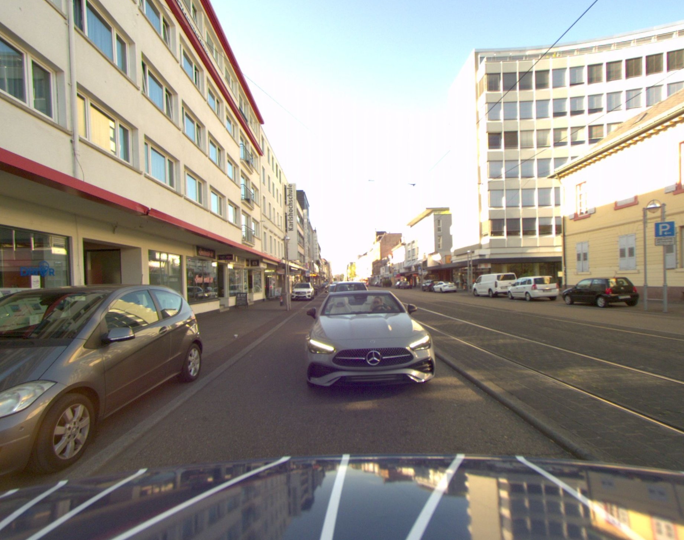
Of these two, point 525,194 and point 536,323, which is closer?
point 536,323

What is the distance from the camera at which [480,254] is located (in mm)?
35923

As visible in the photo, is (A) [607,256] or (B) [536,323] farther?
(A) [607,256]

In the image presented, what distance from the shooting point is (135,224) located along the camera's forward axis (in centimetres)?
939

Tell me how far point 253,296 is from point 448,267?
32.7 meters

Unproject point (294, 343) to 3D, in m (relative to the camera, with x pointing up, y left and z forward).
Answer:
(-2.09, 1.33, 9.55)

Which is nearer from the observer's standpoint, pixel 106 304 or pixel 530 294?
pixel 106 304

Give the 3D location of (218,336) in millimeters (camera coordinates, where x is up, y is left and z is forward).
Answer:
(-2169, 3991, 10938)

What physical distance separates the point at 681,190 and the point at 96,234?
24.2 m

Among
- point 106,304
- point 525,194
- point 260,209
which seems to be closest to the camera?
point 106,304

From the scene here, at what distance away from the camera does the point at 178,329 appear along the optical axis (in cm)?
516

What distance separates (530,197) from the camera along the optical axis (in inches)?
1465

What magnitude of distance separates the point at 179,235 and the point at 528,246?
36.4m

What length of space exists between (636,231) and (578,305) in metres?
5.27

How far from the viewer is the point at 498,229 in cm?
4246

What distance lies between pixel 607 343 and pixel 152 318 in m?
9.32

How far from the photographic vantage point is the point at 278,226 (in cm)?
3791

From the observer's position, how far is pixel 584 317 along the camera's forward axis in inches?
528

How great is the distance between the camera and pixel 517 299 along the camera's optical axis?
24.5 metres

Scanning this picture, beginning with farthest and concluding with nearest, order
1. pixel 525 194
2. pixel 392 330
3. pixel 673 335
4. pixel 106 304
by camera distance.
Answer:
pixel 525 194, pixel 673 335, pixel 392 330, pixel 106 304

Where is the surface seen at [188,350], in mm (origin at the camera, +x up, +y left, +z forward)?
(-1253, 2370, 5230)

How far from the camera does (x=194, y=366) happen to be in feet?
18.2

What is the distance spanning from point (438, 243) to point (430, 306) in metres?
40.1
